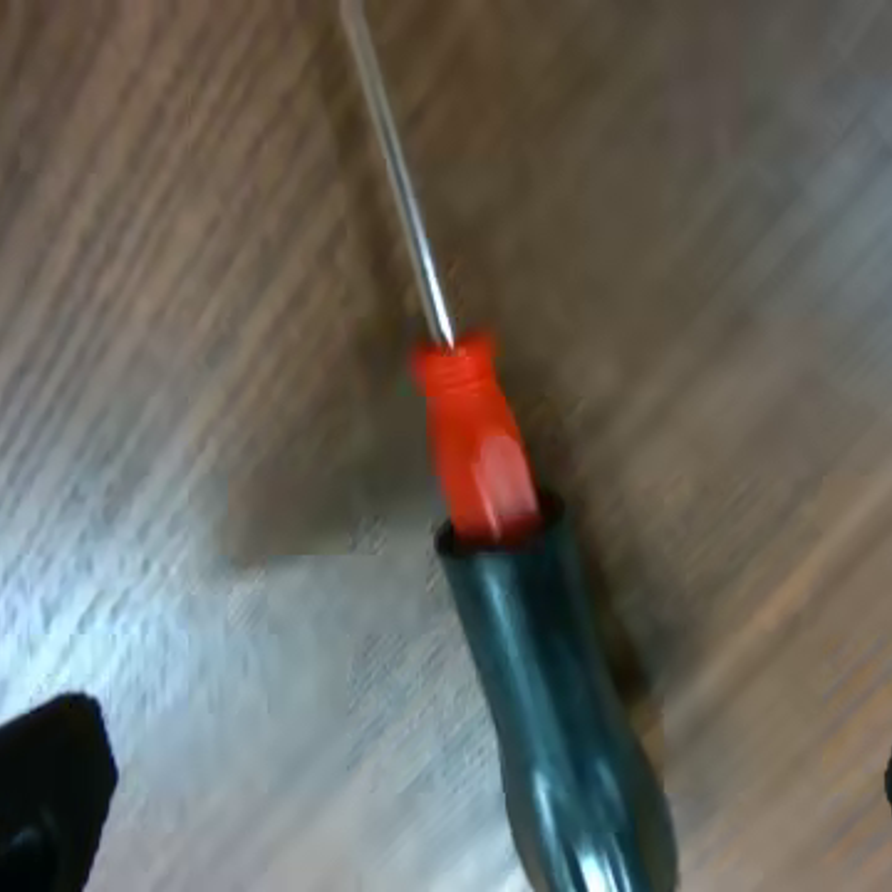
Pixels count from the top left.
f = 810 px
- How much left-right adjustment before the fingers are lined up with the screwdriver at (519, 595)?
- 0.3 cm right
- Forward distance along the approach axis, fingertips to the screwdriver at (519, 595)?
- 1.1 cm
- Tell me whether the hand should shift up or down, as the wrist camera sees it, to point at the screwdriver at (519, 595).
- up
